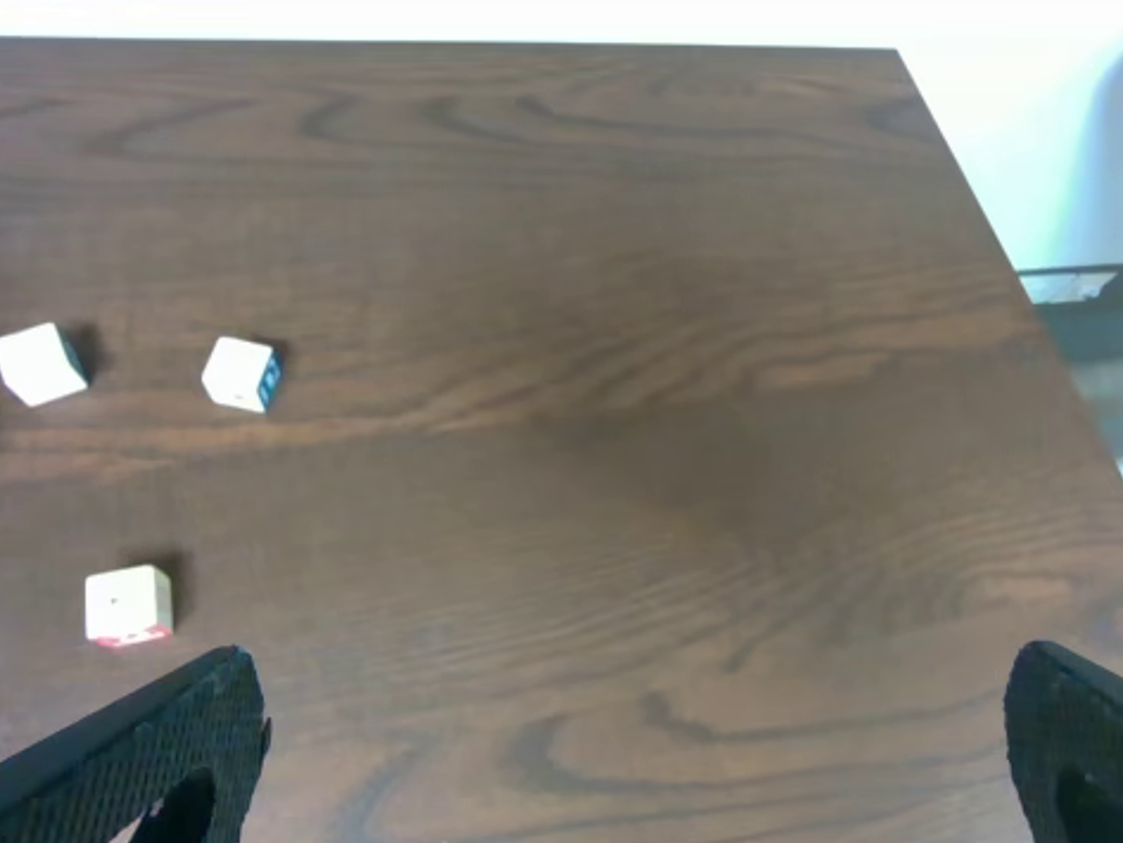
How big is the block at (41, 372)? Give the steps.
Physical size ≈ 4.0 cm
Endpoints: (27, 330), (51, 400)
Apparent size = √((51 - 27)² + (400 - 330)²) = 74 px
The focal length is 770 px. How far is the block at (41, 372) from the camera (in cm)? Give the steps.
Depth = focal length · physical size / apparent size = 770 · 4.0 / 74 = 41.6 cm
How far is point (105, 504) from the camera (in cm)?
42.2
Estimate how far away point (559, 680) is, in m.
0.432
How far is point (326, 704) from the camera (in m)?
0.403
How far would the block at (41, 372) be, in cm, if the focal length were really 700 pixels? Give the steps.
Depth = focal length · physical size / apparent size = 700 · 4.0 / 74 = 37.8 cm
